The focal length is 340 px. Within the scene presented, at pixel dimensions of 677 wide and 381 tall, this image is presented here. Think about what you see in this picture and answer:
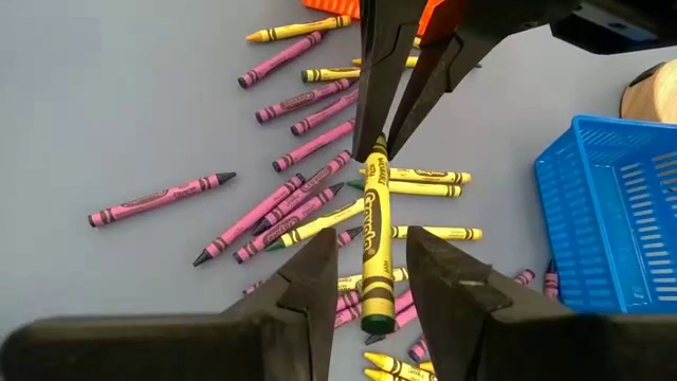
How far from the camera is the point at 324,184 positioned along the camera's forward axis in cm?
25.5

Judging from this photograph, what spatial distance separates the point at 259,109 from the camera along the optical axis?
26.1cm

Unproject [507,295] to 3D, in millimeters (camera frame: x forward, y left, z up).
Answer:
(66, -33, -20)

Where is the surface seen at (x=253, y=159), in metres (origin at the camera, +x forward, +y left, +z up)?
(0.249, 0.060, 0.021)

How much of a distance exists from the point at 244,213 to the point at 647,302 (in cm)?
33.1

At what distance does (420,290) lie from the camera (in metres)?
0.092

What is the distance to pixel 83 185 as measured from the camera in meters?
0.221

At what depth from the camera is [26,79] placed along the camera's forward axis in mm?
232

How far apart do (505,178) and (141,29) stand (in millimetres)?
314

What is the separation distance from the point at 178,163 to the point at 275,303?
20.5cm

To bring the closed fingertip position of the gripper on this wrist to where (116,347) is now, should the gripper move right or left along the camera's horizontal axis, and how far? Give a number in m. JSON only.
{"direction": "left", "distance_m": 0.034}

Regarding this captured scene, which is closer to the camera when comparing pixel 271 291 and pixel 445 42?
pixel 271 291

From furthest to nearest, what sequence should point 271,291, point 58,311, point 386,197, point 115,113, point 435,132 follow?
point 435,132 > point 115,113 > point 58,311 > point 386,197 > point 271,291

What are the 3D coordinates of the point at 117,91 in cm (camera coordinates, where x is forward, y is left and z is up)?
(24.2, 15.4, 6.9)

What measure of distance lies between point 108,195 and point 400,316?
0.209 metres

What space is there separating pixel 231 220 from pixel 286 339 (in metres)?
0.201

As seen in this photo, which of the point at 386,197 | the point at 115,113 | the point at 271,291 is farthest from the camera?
the point at 115,113

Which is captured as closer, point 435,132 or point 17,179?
point 17,179

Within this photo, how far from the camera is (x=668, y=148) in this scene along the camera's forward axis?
283 millimetres

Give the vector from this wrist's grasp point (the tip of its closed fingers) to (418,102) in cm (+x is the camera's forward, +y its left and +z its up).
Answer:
(1.6, -1.9, 5.0)

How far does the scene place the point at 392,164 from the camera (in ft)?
0.894

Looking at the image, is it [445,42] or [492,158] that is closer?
[445,42]

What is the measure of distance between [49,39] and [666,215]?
493 mm

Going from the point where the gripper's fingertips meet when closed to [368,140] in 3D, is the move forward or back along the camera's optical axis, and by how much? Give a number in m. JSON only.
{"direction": "forward", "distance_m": 0.021}

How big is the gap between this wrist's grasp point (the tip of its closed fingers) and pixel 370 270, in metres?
0.016

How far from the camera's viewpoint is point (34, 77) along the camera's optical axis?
0.765 ft

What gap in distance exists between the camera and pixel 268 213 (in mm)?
237
